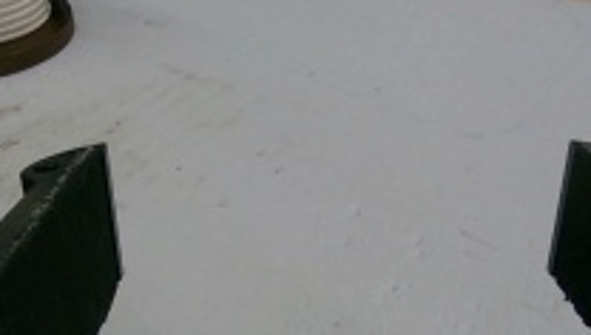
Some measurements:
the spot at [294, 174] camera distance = 11 in
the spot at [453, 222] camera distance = 10 in
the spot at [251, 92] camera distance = 13 in
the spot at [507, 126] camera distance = 12 in
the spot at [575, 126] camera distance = 12 in
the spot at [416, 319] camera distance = 8 in
